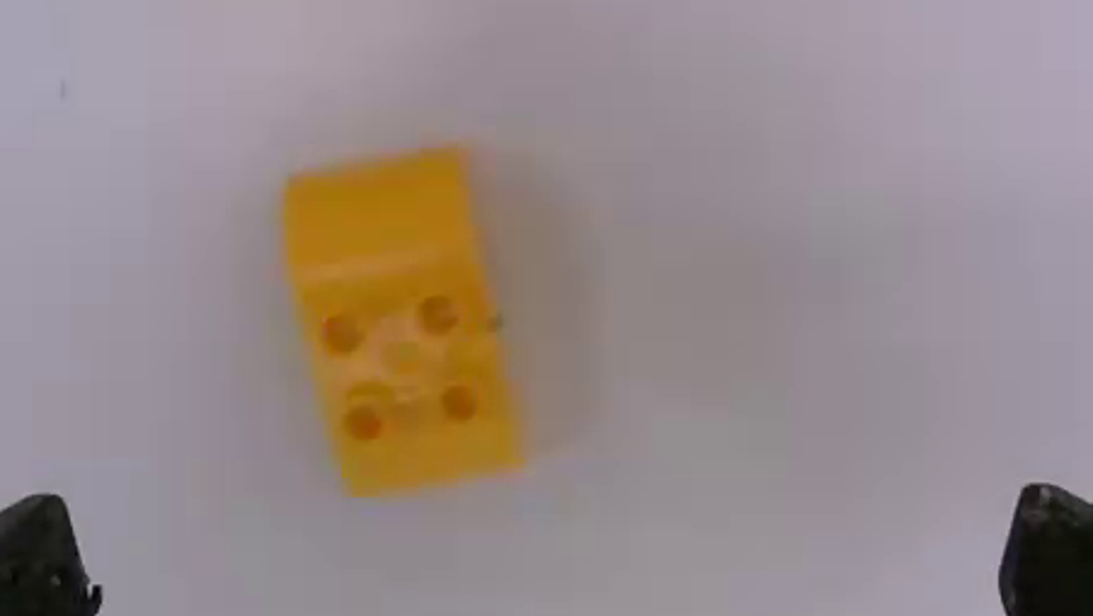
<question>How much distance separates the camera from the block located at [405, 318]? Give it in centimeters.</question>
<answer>about 15.2 centimetres</answer>
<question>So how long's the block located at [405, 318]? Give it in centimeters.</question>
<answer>about 5.6 centimetres</answer>
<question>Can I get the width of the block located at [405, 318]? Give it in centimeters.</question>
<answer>about 3.0 centimetres</answer>
